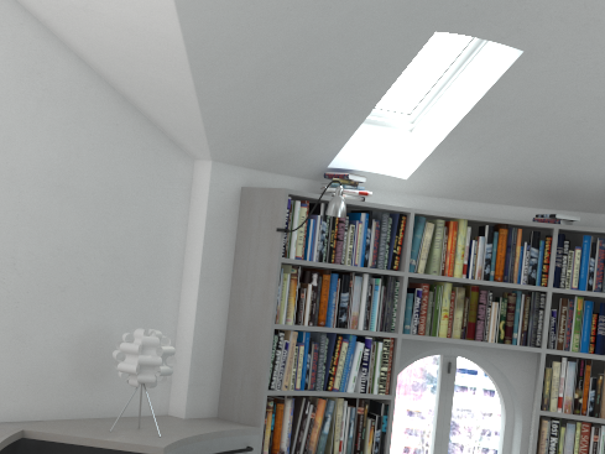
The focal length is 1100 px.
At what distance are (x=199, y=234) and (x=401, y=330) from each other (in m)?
1.42

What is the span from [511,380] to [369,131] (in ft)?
6.13

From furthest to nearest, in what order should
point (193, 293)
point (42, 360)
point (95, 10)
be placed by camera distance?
point (193, 293), point (42, 360), point (95, 10)

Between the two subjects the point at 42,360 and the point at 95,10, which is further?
the point at 42,360

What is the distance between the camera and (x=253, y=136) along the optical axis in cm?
616

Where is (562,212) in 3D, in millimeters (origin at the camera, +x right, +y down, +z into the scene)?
(1677, -94, 7189)

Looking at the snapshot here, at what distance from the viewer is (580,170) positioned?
6837mm

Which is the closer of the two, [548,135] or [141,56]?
[141,56]

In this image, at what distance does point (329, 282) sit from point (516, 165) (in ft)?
4.60

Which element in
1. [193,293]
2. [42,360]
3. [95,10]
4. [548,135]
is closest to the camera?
[95,10]

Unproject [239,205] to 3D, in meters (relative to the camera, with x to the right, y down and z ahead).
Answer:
(-0.37, -0.12, 6.45)

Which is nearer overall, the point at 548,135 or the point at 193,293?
the point at 193,293

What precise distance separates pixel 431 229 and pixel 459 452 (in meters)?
18.3

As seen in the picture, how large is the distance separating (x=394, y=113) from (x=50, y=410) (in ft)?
9.26

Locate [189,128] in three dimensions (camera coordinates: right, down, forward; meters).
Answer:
(-0.61, -0.54, 5.94)

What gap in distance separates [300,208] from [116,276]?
1.15m

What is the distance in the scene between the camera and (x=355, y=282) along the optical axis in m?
6.67

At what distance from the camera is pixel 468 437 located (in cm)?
2435

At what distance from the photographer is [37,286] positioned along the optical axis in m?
5.47

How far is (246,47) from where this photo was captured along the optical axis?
5.32 metres

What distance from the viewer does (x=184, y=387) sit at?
20.3 ft

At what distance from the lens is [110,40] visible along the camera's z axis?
5326 mm

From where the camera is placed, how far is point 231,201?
6391 mm
